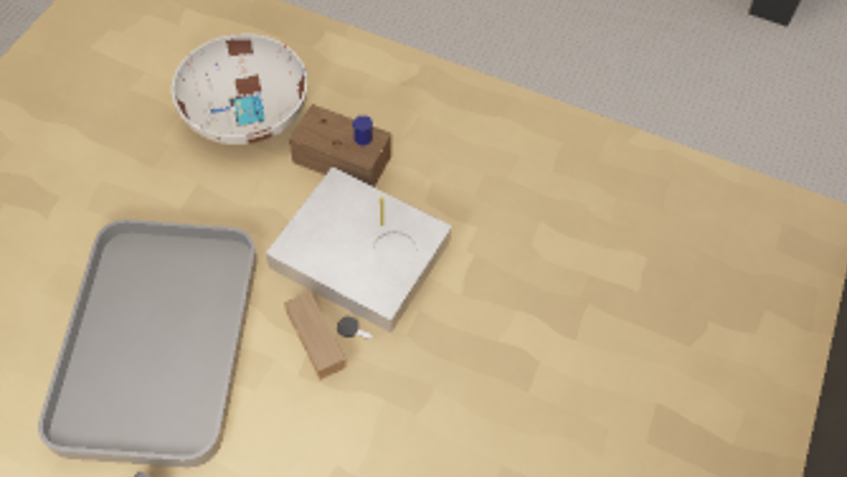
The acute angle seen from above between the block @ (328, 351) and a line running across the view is 62°.
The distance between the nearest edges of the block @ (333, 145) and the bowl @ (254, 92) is 11 millimeters.
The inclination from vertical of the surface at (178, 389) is 90°.
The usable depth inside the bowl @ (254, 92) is 48 millimeters.
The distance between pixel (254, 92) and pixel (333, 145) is 168 millimeters.
